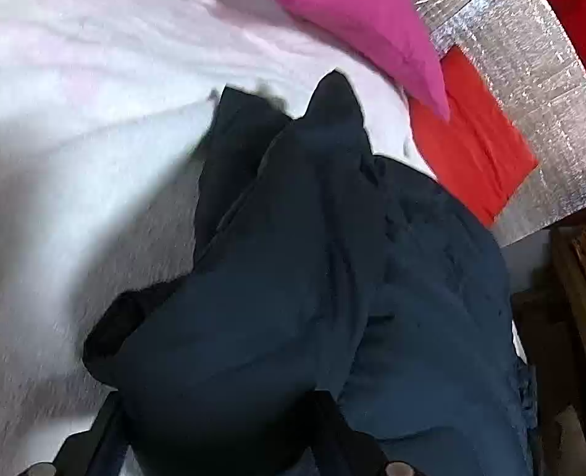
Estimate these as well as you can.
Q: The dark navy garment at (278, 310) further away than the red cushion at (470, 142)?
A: No
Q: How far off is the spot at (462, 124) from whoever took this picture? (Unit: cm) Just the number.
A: 79.2
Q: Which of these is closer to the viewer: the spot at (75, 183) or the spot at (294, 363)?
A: spot at (294, 363)
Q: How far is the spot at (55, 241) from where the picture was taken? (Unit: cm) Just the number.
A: 11.5
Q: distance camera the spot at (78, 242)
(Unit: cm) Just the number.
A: 12.2
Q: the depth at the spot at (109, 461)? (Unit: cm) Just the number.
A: 7.0
